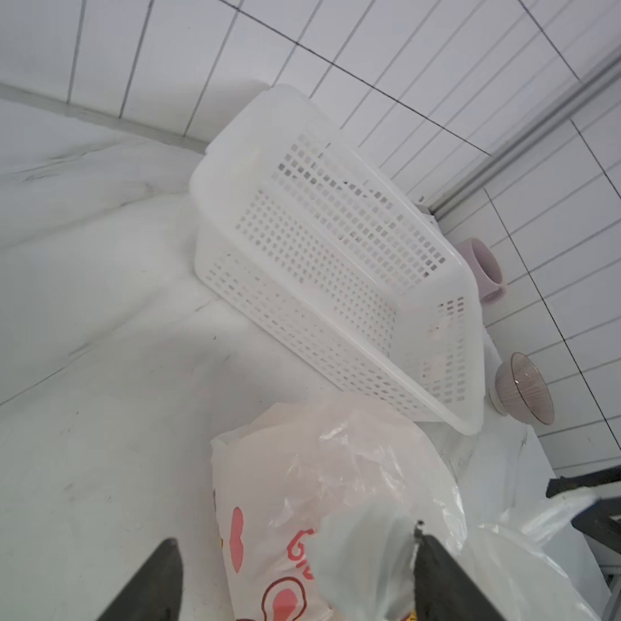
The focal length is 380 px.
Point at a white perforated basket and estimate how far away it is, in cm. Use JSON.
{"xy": [319, 249], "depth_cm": 52.6}
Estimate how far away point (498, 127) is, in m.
0.675
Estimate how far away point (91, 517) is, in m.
0.248
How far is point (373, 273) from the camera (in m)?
0.555
